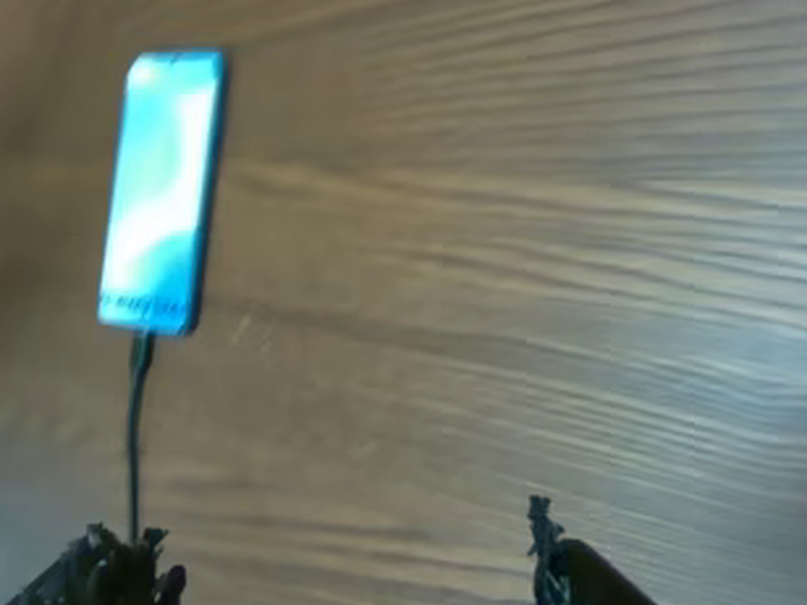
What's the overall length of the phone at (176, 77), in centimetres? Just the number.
16.1
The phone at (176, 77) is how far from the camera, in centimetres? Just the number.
48.6
